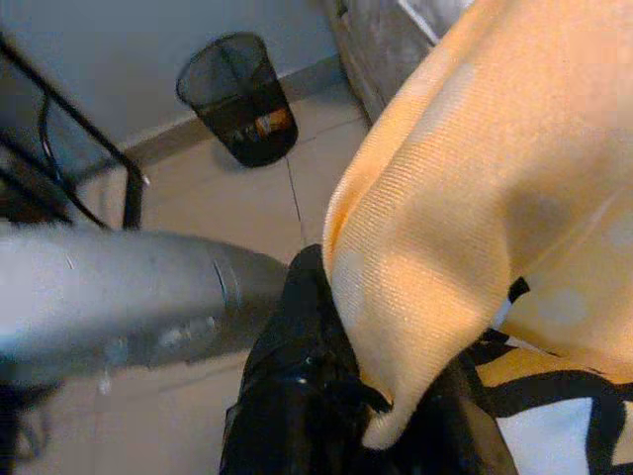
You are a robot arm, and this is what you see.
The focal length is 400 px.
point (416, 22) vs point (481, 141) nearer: Point (481, 141).
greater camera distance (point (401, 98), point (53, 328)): Point (53, 328).
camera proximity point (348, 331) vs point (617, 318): Point (348, 331).
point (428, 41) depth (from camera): 42.9cm.
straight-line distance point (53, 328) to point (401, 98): 21.4cm.
